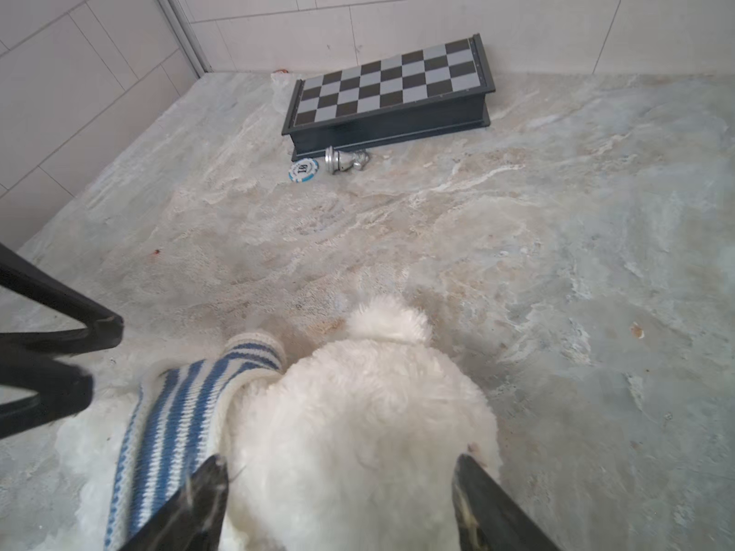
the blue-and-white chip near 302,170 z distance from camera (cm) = 41.0
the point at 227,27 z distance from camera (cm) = 60.7
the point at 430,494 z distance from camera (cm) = 12.4
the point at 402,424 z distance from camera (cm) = 13.6
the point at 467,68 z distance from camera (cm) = 39.5
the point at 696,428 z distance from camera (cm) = 20.6
